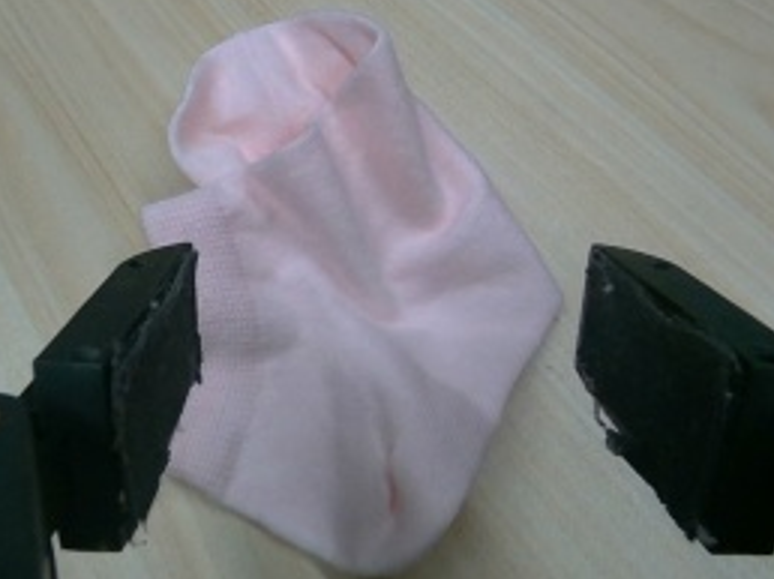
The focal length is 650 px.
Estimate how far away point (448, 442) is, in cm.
14.7
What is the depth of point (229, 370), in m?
0.157
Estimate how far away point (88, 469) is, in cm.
6.9
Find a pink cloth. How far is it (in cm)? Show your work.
Location: (379, 292)
Endpoints: (168, 202), (518, 374)
Span in the image = √((518 − 168)² + (374 − 202)²) = 390 px
Actual span ≈ 9.6 cm
Depth = focal length × actual span / span in the image = 650 × 9.6 / 390 = 16.0 cm
